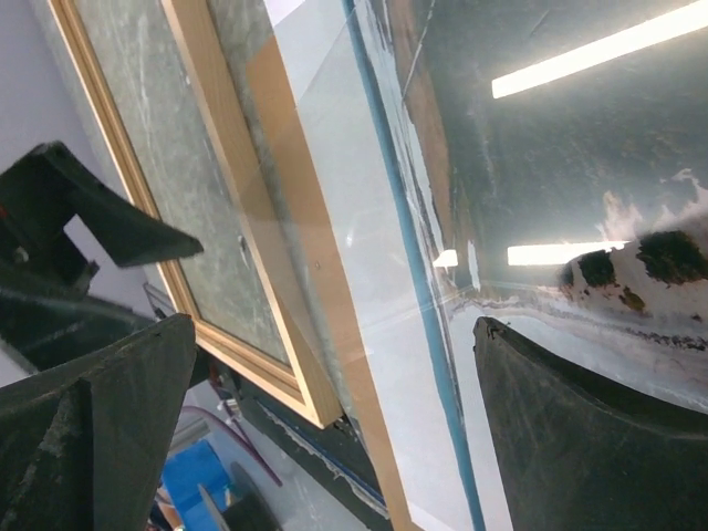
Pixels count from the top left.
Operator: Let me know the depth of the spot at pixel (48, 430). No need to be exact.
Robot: 8 cm
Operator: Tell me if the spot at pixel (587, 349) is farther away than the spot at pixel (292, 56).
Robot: no
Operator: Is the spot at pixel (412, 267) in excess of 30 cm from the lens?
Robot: no
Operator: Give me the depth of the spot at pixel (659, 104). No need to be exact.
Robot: 11 cm
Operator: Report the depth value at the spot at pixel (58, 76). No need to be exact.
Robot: 74 cm
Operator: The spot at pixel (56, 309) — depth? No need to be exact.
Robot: 27 cm
